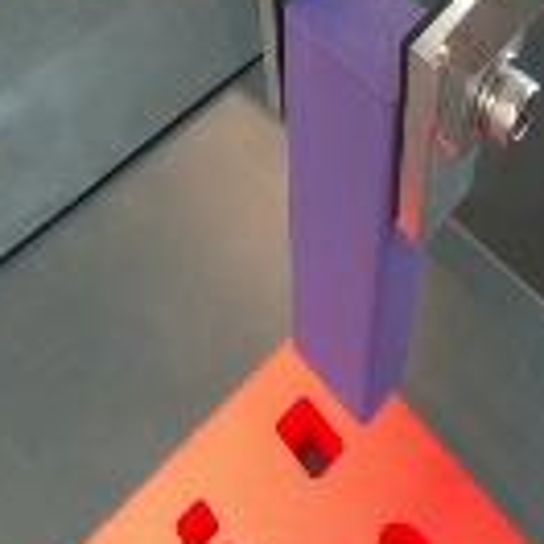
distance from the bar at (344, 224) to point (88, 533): 30.4 centimetres.
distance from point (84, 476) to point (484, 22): 36.8 centimetres.
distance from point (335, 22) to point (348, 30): 0.3 centimetres.
